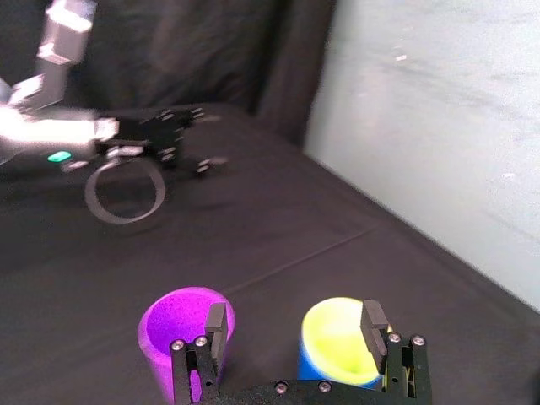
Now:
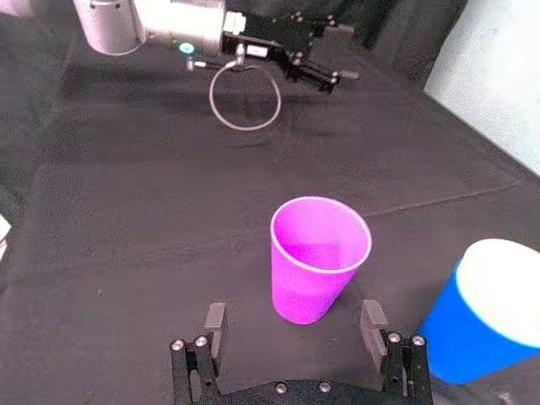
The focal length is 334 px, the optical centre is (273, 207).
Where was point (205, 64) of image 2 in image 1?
[84, 163]
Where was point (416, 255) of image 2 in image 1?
[298, 310]
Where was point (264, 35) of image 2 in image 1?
[136, 136]
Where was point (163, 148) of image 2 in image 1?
[48, 250]
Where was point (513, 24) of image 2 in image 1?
[362, 87]
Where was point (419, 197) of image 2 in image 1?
[299, 253]
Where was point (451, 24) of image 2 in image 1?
[316, 90]
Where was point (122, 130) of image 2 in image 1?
[0, 238]
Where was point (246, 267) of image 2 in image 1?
[140, 360]
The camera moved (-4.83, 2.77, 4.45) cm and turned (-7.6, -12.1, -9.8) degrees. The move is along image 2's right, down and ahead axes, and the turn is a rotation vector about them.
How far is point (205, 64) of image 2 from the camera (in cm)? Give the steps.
Same point in image 1: (84, 163)
Lens distortion: small
Corrected for the turn = (84, 163) rotated by (7.6, 12.1, 9.8) degrees = (177, 99)
Shift in y = 99 - 64 = 35 px
Pixels from centre = 99 - 207 = -108 px
Depth = (focal length * move down - pixels from centre * move ahead) / shift = (334 * 2.77 - (-108) * 4.45) / 35 = (925.18 - (-480.6)) / 35 = 1405.78 / 35 = 40.2 cm
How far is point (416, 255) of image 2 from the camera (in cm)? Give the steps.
Same point in image 1: (298, 310)
Lens distortion: small
Corrected for the turn = (298, 310) rotated by (7.6, 12.1, 9.8) degrees = (354, 275)
Shift in x = 354 - 416 = -62 px
Pixels from centre = 354 - 273 = 81 px
Depth = (focal length * move right - pixels from centre * move ahead) / shift = (334 * (-4.83) - 81 * 4.45) / (-62) = (-1613.22 - 360.45) / (-62) = -1973.67 / (-62) = 31.8 cm
